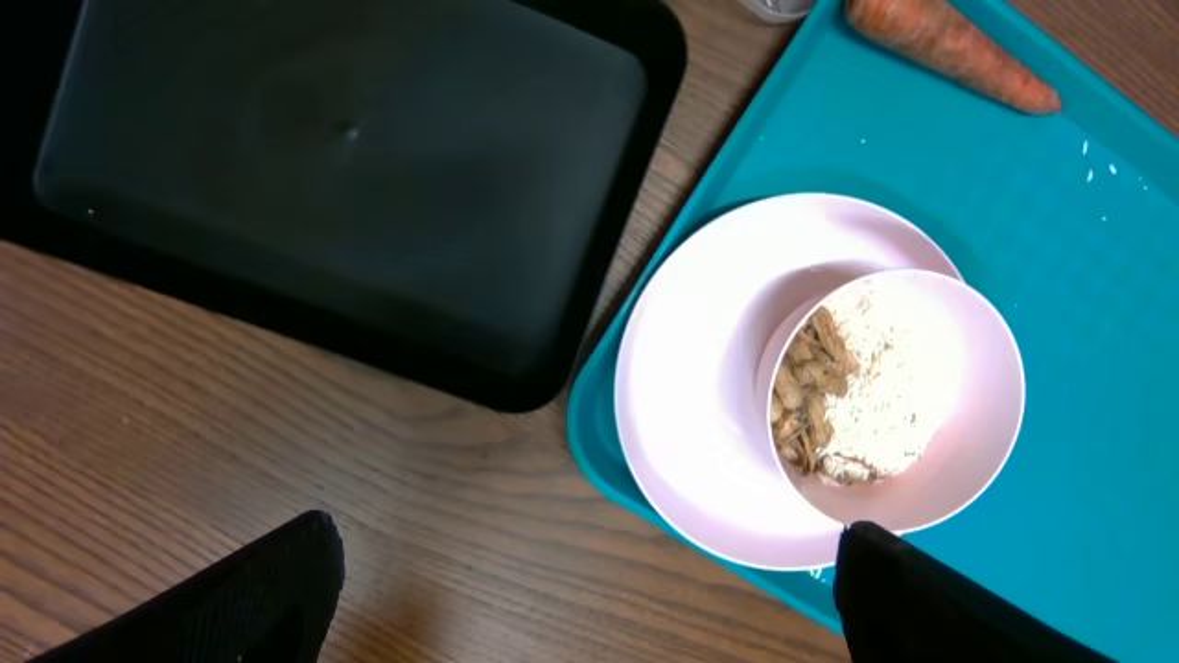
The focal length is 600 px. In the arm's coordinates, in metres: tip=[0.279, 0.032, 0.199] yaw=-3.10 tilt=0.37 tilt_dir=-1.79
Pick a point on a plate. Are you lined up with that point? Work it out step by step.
Plate: pixel (796, 242)
Where the gripper would land: (548, 361)
Gap right in the picture: about 0.121 m
Gap up in the picture: about 0.059 m
Picture right, in the arm's axes = (cos(yaw), sin(yaw)) = (cos(-3.10), sin(-3.10)) = (-0.999, -0.042)
Picture up, in the arm's axes = (-sin(yaw), cos(yaw)) = (0.042, -0.999)
Move = gap right * picture right + gap up * picture up = 0.121 * (-0.999, -0.042) + 0.059 * (0.042, -0.999) = (-0.118, -0.064) m
Goal = tip + move = (0.279, 0.032) + (-0.118, -0.064) = (0.161, -0.032) m
Length of the move = sqrt((-0.118)^2 + (-0.064)^2) = 0.134 m
Lined up (within 0.02 m)? 0.134 >= 0.02, so no
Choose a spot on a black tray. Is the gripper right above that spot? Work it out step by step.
Black tray: pixel (350, 168)
Where the gripper would land: (548, 361)
Gap right in the picture: about -0.092 m
Gap up in the picture: about 0.091 m
Picture right, in the arm's axes = (cos(yaw), sin(yaw)) = (cos(-3.10), sin(-3.10)) = (-0.999, -0.042)
Picture up, in the arm's axes = (-sin(yaw), cos(yaw)) = (0.042, -0.999)
Move = gap right * picture right + gap up * picture up = -0.092 * (-0.999, -0.042) + 0.091 * (0.042, -0.999) = (0.096, -0.087) m
Goal = tip + move = (0.279, 0.032) + (0.096, -0.087) = (0.375, -0.055) m
Length of the move = sqrt(0.096^2 + (-0.087)^2) = 0.130 m
Lined up (within 0.02 m)? 0.130 >= 0.02, so no
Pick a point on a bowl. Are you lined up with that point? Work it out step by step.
Bowl: pixel (914, 498)
Where the gripper would land: (548, 361)
Gap right in the picture: about 0.176 m
Gap up in the picture: about -0.064 m
Picture right, in the arm's axes = (cos(yaw), sin(yaw)) = (cos(-3.10), sin(-3.10)) = (-0.999, -0.042)
Picture up, in the arm's axes = (-sin(yaw), cos(yaw)) = (0.042, -0.999)
Move = gap right * picture right + gap up * picture up = 0.176 * (-0.999, -0.042) + (-0.064) * (0.042, -0.999) = (-0.179, 0.057) m
Goal = tip + move = (0.279, 0.032) + (-0.179, 0.057) = (0.100, 0.089) m
Length of the move = sqrt((-0.179)^2 + 0.057^2) = 0.188 m
Lined up (within 0.02 m)? 0.188 >= 0.02, so no
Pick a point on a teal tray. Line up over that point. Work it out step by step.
Teal tray: pixel (1054, 229)
Where the gripper would land: (548, 361)
Gap right in the picture: about 0.265 m
Gap up in the picture: about 0.069 m
Picture right, in the arm's axes = (cos(yaw), sin(yaw)) = (cos(-3.10), sin(-3.10)) = (-0.999, -0.042)
Picture up, in the arm's axes = (-sin(yaw), cos(yaw)) = (0.042, -0.999)
Move = gap right * picture right + gap up * picture up = 0.265 * (-0.999, -0.042) + 0.069 * (0.042, -0.999) = (-0.262, -0.080) m
Goal = tip + move = (0.279, 0.032) + (-0.262, -0.080) = (0.017, -0.048) m
Length of the move = sqrt((-0.262)^2 + (-0.080)^2) = 0.274 m
Lined up already (within 0.02 m)? 0.274 >= 0.02, so no
